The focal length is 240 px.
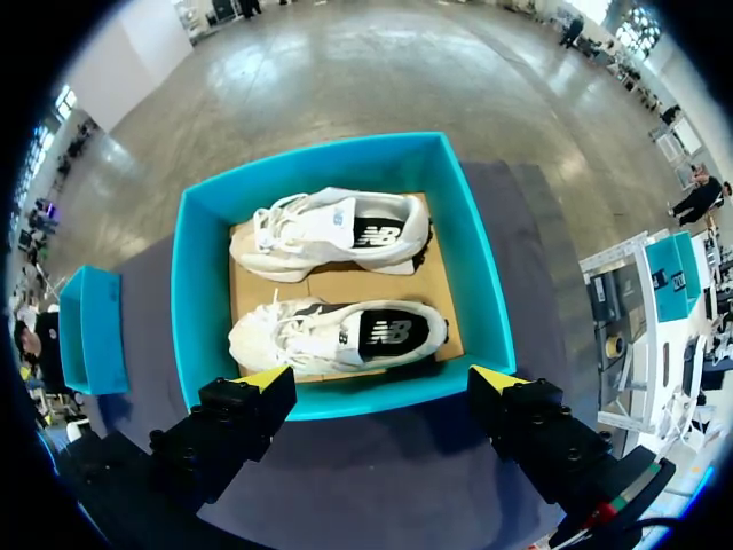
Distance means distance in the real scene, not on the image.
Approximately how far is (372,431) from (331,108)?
1926 mm

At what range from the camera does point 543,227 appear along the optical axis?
0.396m

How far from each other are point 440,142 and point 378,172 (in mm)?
100

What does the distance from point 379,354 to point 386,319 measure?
0.149 feet

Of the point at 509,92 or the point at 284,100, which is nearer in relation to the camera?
the point at 284,100

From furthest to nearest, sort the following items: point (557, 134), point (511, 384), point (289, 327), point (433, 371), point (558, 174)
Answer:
point (557, 134)
point (558, 174)
point (433, 371)
point (289, 327)
point (511, 384)

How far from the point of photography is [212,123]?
4.693 feet

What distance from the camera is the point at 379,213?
324 mm

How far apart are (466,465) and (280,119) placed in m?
2.111

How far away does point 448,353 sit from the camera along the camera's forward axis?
33.6cm

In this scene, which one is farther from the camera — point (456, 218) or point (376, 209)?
point (376, 209)

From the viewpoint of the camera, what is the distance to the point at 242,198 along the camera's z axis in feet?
0.990

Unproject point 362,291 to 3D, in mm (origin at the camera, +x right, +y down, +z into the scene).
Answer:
(-30, 14, 353)

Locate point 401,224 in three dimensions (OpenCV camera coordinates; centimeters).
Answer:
(2.6, -8.0, 32.7)

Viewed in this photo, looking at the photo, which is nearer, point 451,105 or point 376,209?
point 376,209

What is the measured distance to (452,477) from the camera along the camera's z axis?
0.973ft

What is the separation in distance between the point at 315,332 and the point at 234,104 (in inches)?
98.48

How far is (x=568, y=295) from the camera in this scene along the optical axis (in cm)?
37.0

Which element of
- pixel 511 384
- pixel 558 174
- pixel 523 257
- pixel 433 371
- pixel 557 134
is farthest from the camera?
pixel 557 134

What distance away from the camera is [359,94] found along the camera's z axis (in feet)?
4.845

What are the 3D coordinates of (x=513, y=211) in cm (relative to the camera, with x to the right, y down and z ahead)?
(24.8, -13.4, 39.6)

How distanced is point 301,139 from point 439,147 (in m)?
1.483

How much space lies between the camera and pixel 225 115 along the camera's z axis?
1.449 metres
